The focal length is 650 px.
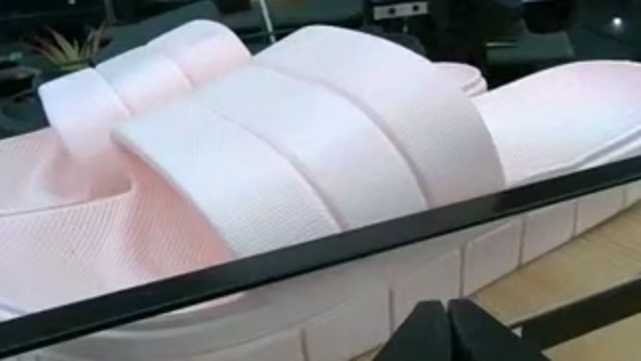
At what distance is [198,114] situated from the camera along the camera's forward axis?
18.5cm

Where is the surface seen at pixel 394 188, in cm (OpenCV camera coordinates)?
(1.9, 0.2, 15.9)

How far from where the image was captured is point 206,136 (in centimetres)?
17.3

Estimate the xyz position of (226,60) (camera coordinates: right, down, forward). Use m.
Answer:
(-0.035, -0.046, 0.258)

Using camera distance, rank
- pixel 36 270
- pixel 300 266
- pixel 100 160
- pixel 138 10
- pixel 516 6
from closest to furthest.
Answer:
1. pixel 300 266
2. pixel 36 270
3. pixel 100 160
4. pixel 516 6
5. pixel 138 10

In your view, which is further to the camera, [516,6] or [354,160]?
[516,6]

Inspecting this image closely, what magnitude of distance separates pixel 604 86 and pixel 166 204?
0.16 meters

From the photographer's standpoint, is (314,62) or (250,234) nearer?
(250,234)

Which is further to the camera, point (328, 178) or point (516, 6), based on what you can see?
point (516, 6)

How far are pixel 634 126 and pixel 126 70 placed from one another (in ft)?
0.62

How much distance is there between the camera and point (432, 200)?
16.2 centimetres

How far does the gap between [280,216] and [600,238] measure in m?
0.10

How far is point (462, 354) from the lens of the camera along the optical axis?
0.270 ft

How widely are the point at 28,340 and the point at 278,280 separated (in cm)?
4.9

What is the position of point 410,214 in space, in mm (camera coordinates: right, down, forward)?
(23, 9, 160)

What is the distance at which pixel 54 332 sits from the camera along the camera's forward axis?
12.9 centimetres

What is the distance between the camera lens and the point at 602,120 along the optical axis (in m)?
0.21

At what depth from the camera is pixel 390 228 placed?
0.15m

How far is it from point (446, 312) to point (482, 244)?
71mm

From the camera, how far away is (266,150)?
0.16 m

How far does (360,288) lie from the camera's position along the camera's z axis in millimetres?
151

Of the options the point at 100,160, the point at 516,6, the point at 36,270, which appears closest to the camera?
the point at 36,270

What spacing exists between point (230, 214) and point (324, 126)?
0.108 ft
